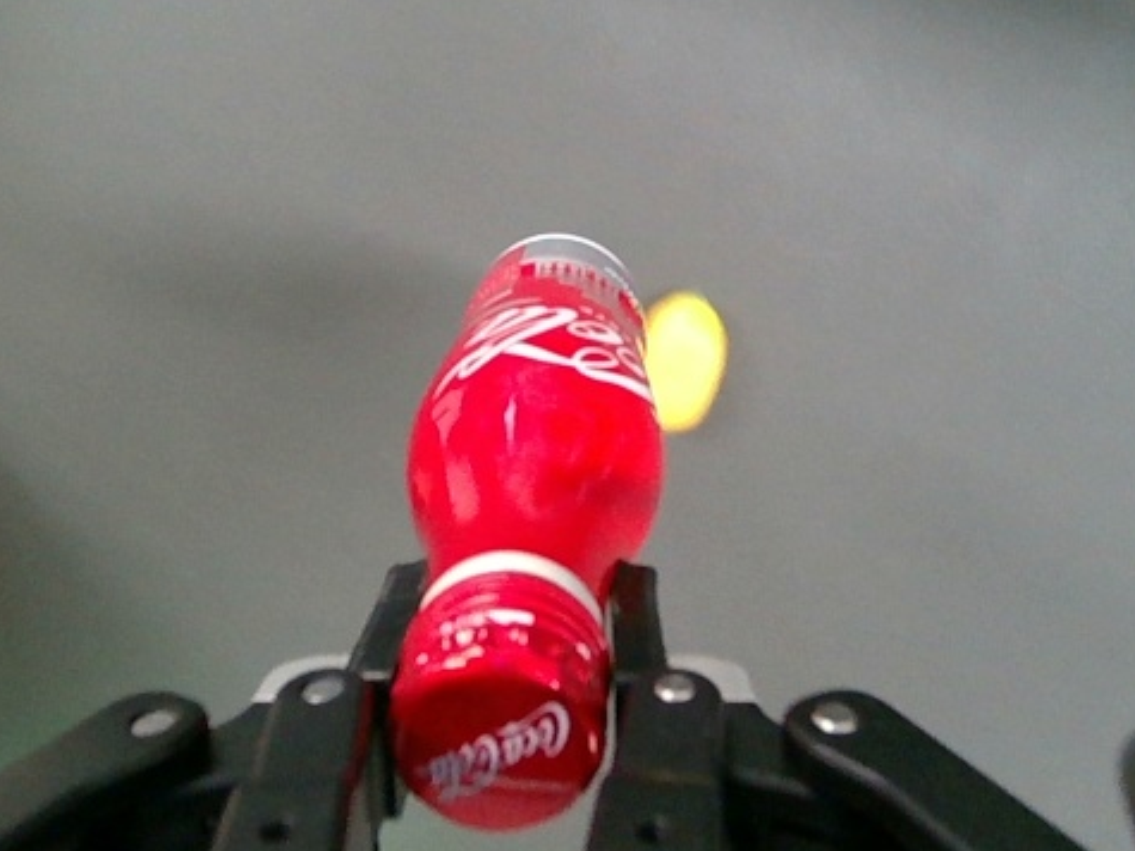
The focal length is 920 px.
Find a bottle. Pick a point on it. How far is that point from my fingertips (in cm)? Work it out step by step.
Where the fingertips would meet: pixel (509, 616), depth ≈ 15.5 cm
Bottle: pixel (538, 433), depth ≈ 14.6 cm
Forward = object depth - fingertip depth = 14.6 - 15.5 = -0.9 cm
Right of the fingertips ≈ 0.5 cm
Down from the fingertips ≈ -3.2 cm
Distance = √(forward² + right² + down²) = √((-0.9)² + 0.5² + (-3.2)²) = 3.4 cm
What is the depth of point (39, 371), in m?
0.582
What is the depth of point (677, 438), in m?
0.589
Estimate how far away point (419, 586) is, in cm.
14.5
